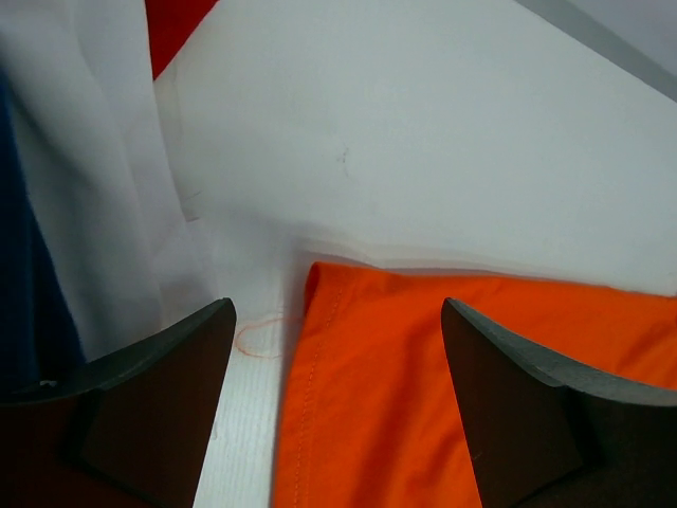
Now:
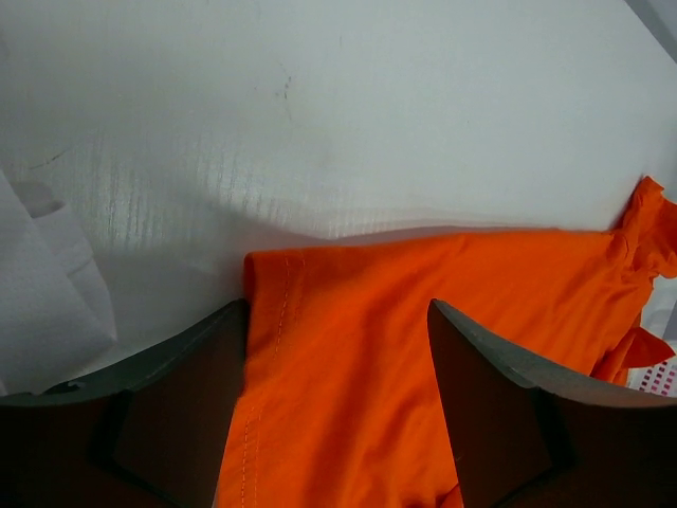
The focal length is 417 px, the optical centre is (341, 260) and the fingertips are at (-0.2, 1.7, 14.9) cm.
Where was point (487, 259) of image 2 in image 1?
[527, 305]
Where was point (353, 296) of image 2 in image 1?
[394, 317]
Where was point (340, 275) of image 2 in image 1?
[383, 294]
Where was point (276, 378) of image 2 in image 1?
[328, 374]
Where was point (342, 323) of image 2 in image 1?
[385, 340]
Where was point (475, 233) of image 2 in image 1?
[512, 278]
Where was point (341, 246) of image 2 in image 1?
[385, 271]
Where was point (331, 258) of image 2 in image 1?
[376, 279]
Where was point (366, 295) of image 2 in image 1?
[406, 318]
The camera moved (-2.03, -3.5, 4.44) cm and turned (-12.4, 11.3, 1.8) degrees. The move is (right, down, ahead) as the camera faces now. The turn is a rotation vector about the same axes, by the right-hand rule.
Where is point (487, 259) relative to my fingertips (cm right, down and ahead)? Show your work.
Same point in image 1: (527, 305)
Lens distortion: small
Corrected for the turn = (527, 305) rotated by (12.4, -11.3, -1.8) degrees = (435, 210)
Parallax in x = 435 − 487 = -52 px
Pixels from centre = 435 − 341 = 94 px
Depth = (focal length × move right − pixels from centre × move ahead) / parallax = (417 × (-2.03) − 94 × 4.44) / (-52) = (-846.51 − 417.36) / (-52) = -1263.87 / (-52) = 24.3 cm
Right of the camera = (x − centre x) × depth / focal length = (487 − 341) × 24.3 / 417 = 8.5 cm
Down from the camera = (y − centre y) × depth / focal length = (259 − 260) × 24.3 / 417 = -0.1 cm
Offset = (right, down, depth) − fingertips = (8.5, -0.1, 24.3) − (-0.2, 1.7, 14.9) = (8.7, -1.8, 9.4) cm
Between the fingers? no
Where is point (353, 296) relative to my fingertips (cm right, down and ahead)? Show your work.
Same point in image 1: (394, 317)
Lens distortion: small
Corrected for the turn = (394, 317) rotated by (12.4, -11.3, -1.8) degrees = (311, 226)
Parallax in y = 226 − 296 = -70 px
Pixels from centre = 226 − 260 = -34 px
Depth = (focal length × move down − pixels from centre × move ahead) / parallax = (417 × (-3.5) − (-34) × 4.44) / (-70) = (-1459.5 − (-150.96)) / (-70) = -1308.54 / (-70) = 18.7 cm
Right of the camera = (x − centre x) × depth / focal length = (353 − 341) × 18.7 / 417 = 0.5 cm
Down from the camera = (y − centre y) × depth / focal length = (296 − 260) × 18.7 / 417 = 1.6 cm
Offset = (right, down, depth) − fingertips = (0.5, 1.6, 18.7) − (-0.2, 1.7, 14.9) = (0.7, -0.1, 3.8) cm
Between the fingers? no
